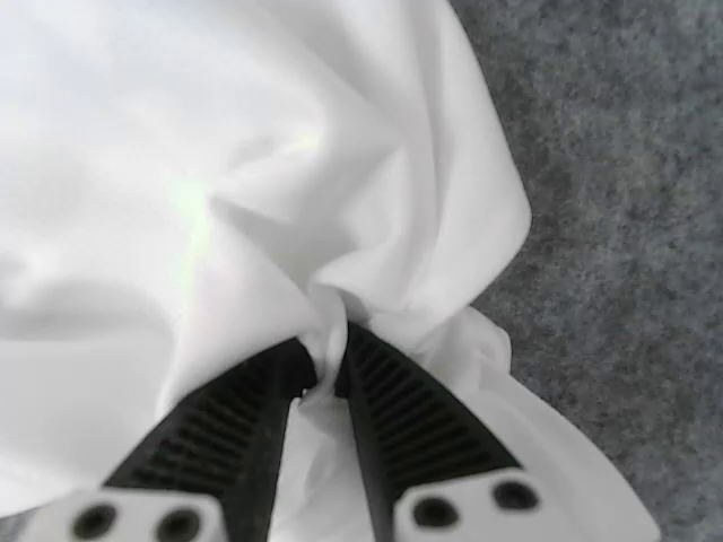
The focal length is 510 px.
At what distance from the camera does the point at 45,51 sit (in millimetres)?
105

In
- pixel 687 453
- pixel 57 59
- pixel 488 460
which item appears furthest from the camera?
pixel 687 453

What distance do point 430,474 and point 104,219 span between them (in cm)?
8.8

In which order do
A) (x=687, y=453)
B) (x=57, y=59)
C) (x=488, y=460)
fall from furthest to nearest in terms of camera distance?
(x=687, y=453), (x=57, y=59), (x=488, y=460)

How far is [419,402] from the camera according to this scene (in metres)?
0.097

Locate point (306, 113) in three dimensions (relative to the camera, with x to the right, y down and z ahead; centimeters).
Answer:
(-1.0, -3.0, 10.3)

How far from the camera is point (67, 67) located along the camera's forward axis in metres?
0.106

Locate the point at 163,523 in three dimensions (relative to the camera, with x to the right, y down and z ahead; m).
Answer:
(-0.026, 0.035, 0.070)

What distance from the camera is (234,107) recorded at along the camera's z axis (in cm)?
10.6

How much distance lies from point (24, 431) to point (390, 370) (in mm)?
94

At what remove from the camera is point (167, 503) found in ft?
0.239

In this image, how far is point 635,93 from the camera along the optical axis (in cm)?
10.6

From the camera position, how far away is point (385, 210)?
0.109 meters

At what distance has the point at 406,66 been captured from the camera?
3.96 inches

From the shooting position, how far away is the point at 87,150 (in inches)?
4.40

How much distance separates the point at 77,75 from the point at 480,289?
0.315 ft

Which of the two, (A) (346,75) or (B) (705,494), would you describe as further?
(B) (705,494)

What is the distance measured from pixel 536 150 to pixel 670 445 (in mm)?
82

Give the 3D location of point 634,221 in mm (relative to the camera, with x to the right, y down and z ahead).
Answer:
(61, -9, 113)

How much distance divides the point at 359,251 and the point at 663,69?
0.073m
